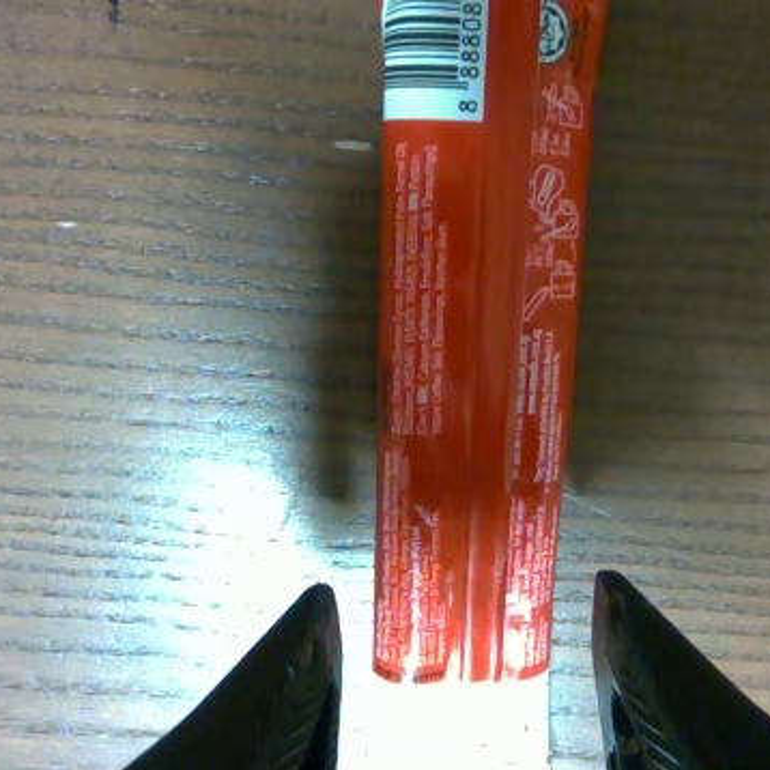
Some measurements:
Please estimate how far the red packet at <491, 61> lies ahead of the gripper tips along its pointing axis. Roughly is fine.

Close to 0.02 m.

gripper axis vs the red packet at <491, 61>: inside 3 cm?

no

